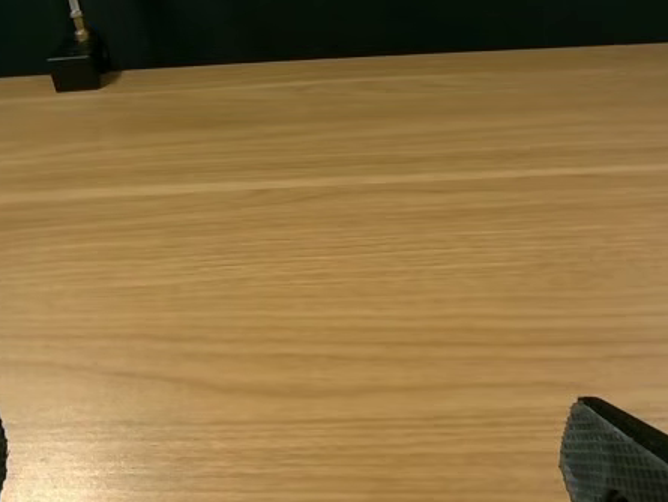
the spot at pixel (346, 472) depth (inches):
9.7
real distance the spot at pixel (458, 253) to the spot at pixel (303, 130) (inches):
7.3
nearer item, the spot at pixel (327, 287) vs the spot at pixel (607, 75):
spot at pixel (327, 287)
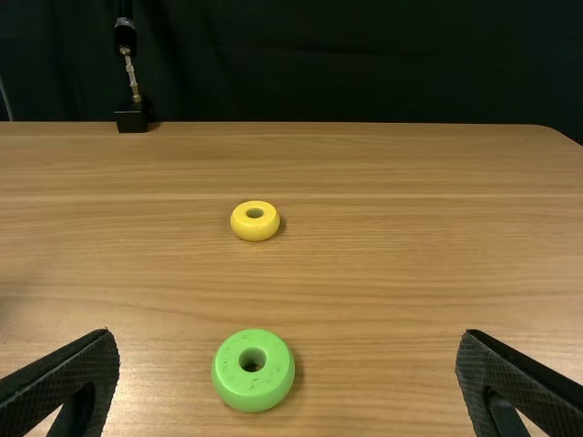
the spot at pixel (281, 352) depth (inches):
9.0
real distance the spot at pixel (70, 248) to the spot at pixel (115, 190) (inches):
4.2
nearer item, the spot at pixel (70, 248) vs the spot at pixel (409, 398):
spot at pixel (409, 398)
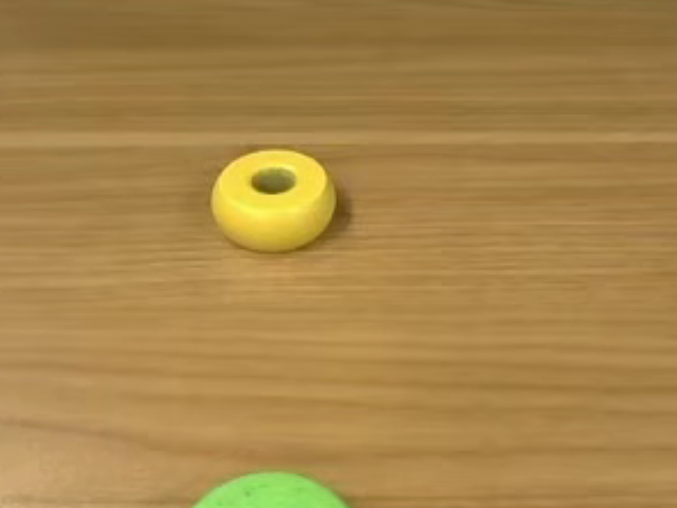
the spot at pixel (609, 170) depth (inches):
15.6
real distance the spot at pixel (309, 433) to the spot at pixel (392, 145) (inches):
6.6
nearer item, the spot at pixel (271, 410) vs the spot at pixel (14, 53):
spot at pixel (271, 410)
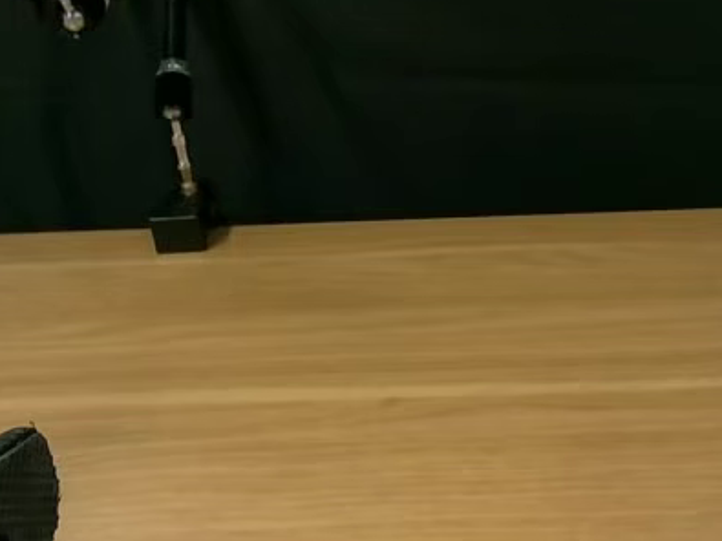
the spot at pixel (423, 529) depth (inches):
14.3
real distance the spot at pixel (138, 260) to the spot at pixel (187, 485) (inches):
10.7
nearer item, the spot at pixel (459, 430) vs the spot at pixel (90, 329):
spot at pixel (459, 430)
